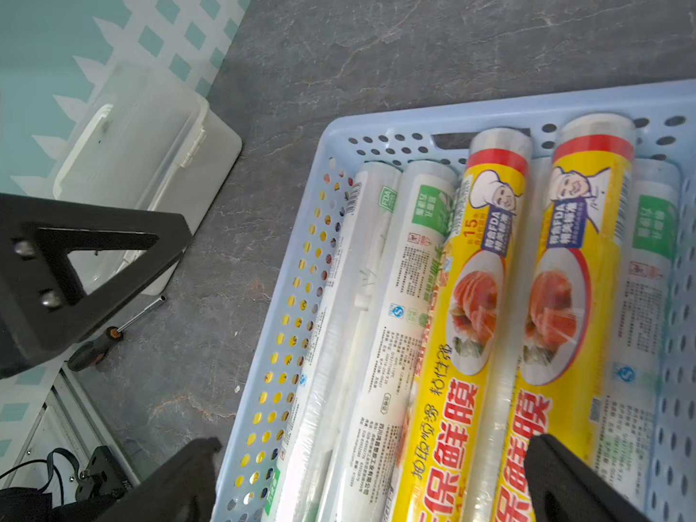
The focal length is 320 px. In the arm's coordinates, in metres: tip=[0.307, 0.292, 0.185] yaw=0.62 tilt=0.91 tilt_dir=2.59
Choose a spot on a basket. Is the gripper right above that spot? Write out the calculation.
Basket: pixel (690, 117)
Where the gripper would land: (450, 439)
Gap right in the image ≈ 0.138 m
Gap up in the image ≈ 0.146 m
Image right, in the arm's axes = (cos(yaw), sin(yaw)) = (cos(0.62), sin(0.62)) = (0.814, 0.581)
Image up, in the arm's axes = (-sin(yaw), cos(yaw)) = (-0.581, 0.814)
Move = gap right × image right + gap up × image up = 0.138 × (0.814, 0.581) + 0.146 × (-0.581, 0.814) = (0.028, 0.199) m
Target = tip + move = (0.307, 0.292) + (0.028, 0.199) = (0.335, 0.491) m
Length of the move = √(0.028² + 0.199²) = 0.201 m
Lined up (within 0.02 m)? 0.201 ≥ 0.02, so no
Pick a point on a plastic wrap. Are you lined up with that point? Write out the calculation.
Plastic wrap: pixel (286, 521)
Where the gripper would land: (450, 439)
Gap right in the image ≈ -0.135 m
Gap up in the image ≈ -0.061 m
Image right, in the arm's axes = (cos(yaw), sin(yaw)) = (cos(0.62), sin(0.62)) = (0.814, 0.581)
Image up, in the arm's axes = (-sin(yaw), cos(yaw)) = (-0.581, 0.814)
Move = gap right × image right + gap up × image up = -0.135 × (0.814, 0.581) + (-0.061) × (-0.581, 0.814) = (-0.074, -0.128) m
Target = tip + move = (0.307, 0.292) + (-0.074, -0.128) = (0.233, 0.164) m
Length of the move = √((-0.074)² + (-0.128)²) = 0.148 m
Lined up (within 0.02 m)? 0.148 ≥ 0.02, so no
